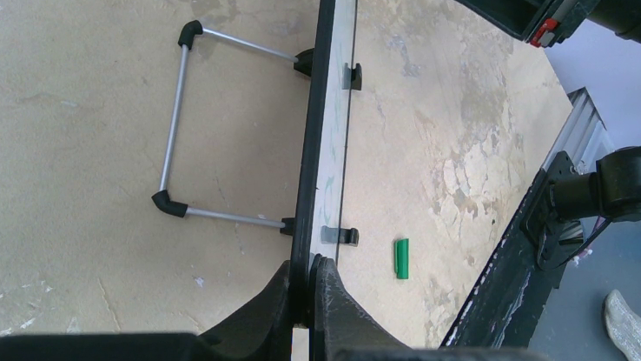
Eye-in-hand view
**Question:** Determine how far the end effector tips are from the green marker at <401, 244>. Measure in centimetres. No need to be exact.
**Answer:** 25 cm

